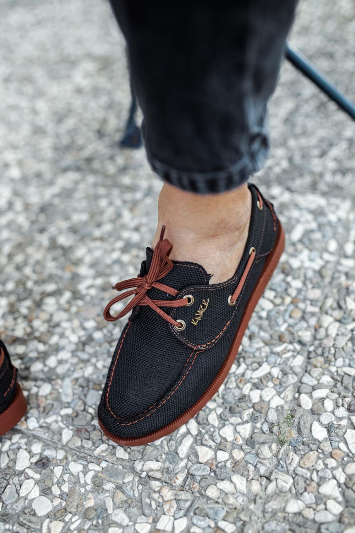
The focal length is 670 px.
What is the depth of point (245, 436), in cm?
62.3
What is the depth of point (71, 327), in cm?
74.8
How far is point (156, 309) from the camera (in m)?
0.60
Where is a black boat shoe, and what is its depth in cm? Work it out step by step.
Pixel: (183, 334)
Opposite edges: (110, 439), (270, 204)
Size in the image = sqrt((270 - 110)^2 + (439 - 204)^2) = 284 px
Actual size: about 25.9 cm
Distance = focal length * actual size / size in the image = 670 * 25.9 / 284 = 61.1 cm
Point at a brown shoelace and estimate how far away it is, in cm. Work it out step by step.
Pixel: (153, 281)
Opposite edges: (106, 306), (252, 261)
Size in the image = sqrt((252 - 106)^2 + (306 - 261)^2) = 153 px
Actual size: about 13.8 cm
Distance = focal length * actual size / size in the image = 670 * 13.8 / 153 = 60.4 cm
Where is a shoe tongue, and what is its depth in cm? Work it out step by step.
Pixel: (178, 275)
Opposite edges: (140, 271), (209, 278)
Size in the image = sqrt((209 - 140)^2 + (278 - 271)^2) = 69 px
Actual size: about 6.2 cm
Distance = focal length * actual size / size in the image = 670 * 6.2 / 69 = 60.2 cm
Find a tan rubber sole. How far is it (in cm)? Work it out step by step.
Pixel: (228, 360)
Opposite edges: (140, 444), (283, 233)
Size in the image = sqrt((283 - 140)^2 + (444 - 233)^2) = 255 px
Actual size: about 24.8 cm
Distance = focal length * actual size / size in the image = 670 * 24.8 / 255 = 65.2 cm
